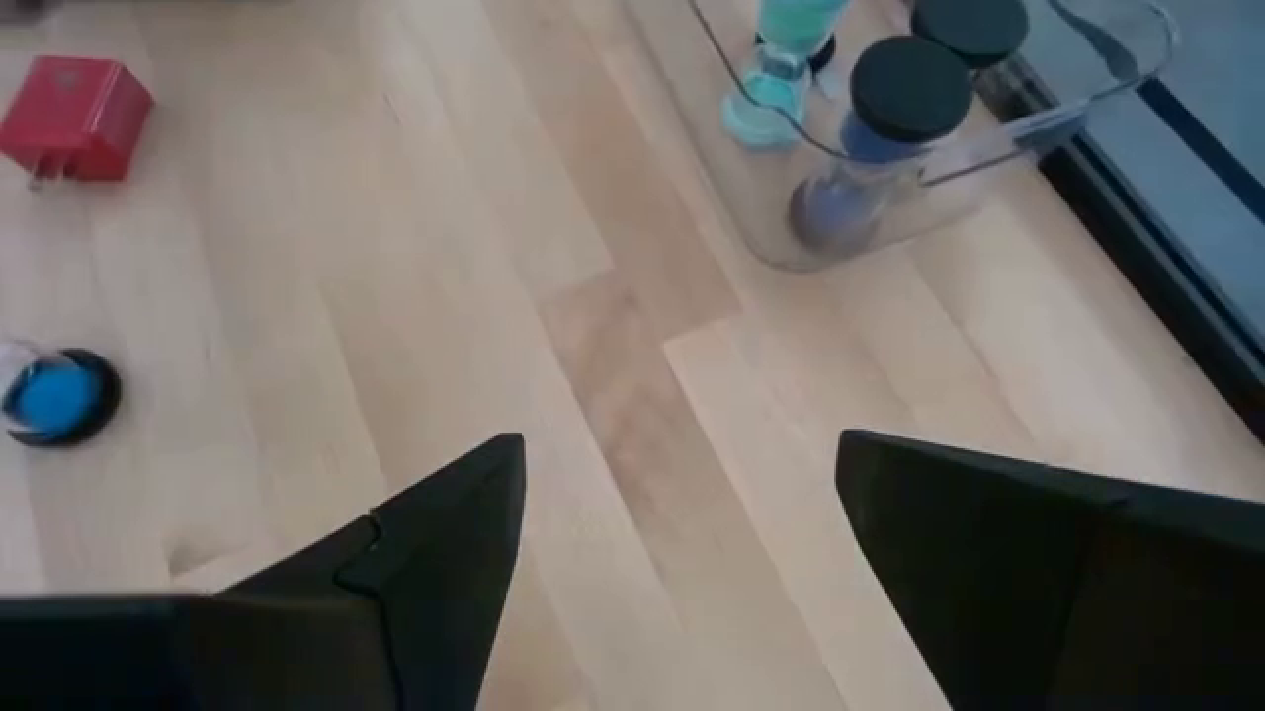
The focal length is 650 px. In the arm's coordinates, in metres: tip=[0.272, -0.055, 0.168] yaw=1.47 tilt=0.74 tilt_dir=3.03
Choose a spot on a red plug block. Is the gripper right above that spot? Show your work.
Red plug block: pixel (82, 105)
Where the gripper would land: (648, 551)
Offset right in the picture ≈ -0.279 m
Offset up in the picture ≈ 0.206 m
Picture right, in the arm's axes = (cos(yaw), sin(yaw)) = (cos(1.47), sin(1.47)) = (0.101, 0.995)
Picture up, in the arm's axes = (-sin(yaw), cos(yaw)) = (-0.995, 0.101)
Move = offset right * picture right + offset up * picture up = -0.279 * (0.101, 0.995) + 0.206 * (-0.995, 0.101) = (-0.233, -0.257) m
Goal = tip + move = (0.272, -0.055) + (-0.233, -0.257) = (0.039, -0.312) m
Distance to move = sqrt((-0.233)^2 + (-0.257)^2) = 0.347 m
Lined up (within 0.02 m)? 0.347 >= 0.02, so no
